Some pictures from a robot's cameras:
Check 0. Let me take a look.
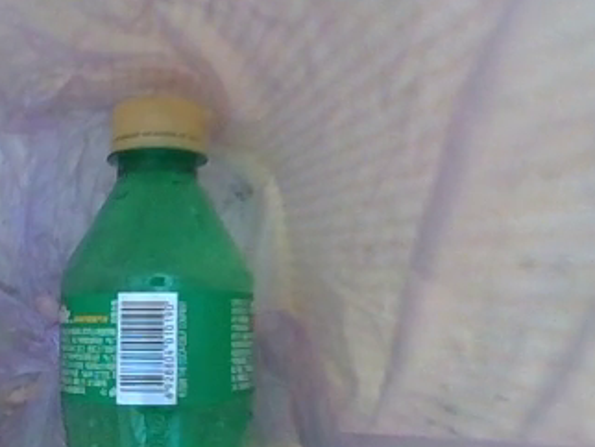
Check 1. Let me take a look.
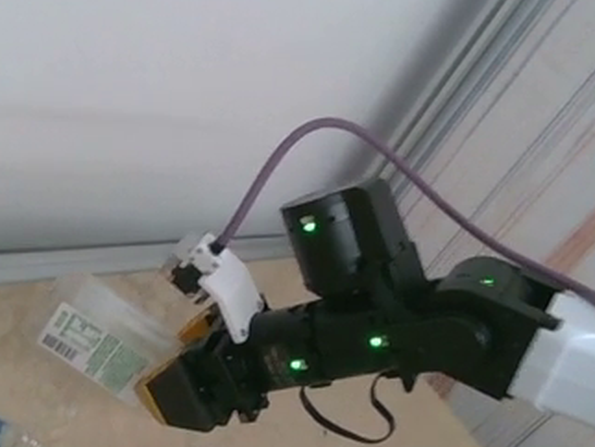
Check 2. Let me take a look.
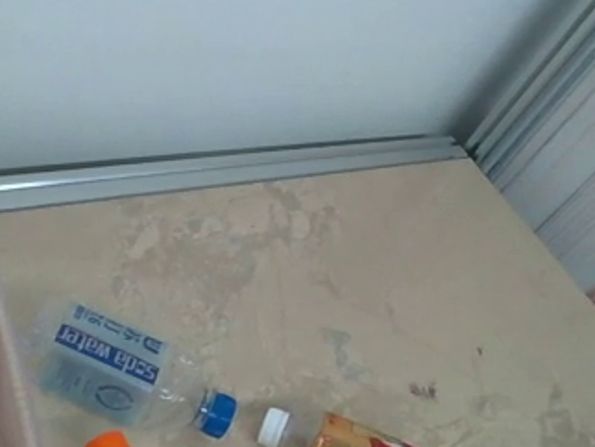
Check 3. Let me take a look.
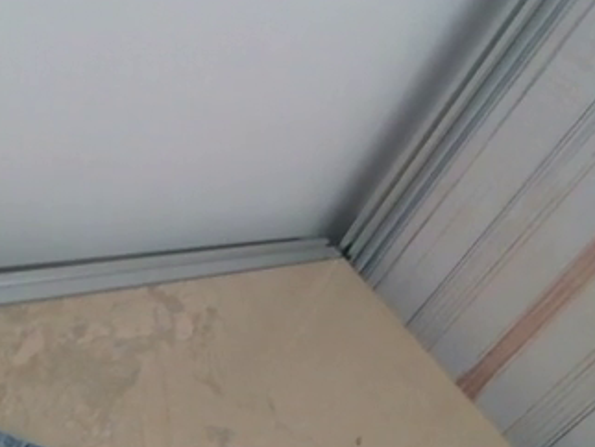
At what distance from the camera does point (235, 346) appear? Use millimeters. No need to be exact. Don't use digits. seven hundred seventy-eight millimetres
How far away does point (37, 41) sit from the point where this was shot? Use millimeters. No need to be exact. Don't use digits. six hundred five millimetres
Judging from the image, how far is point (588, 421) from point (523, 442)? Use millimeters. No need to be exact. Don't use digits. eighty-nine millimetres
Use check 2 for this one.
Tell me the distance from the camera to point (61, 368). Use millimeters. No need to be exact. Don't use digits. four hundred eighty millimetres
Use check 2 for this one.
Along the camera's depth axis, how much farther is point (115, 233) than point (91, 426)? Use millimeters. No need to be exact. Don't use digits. one hundred thirty-four millimetres
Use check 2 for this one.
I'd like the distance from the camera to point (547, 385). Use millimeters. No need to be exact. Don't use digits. seven hundred fifty-seven millimetres
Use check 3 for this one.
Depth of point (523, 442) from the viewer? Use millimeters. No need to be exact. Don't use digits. nine hundred fifty-one millimetres
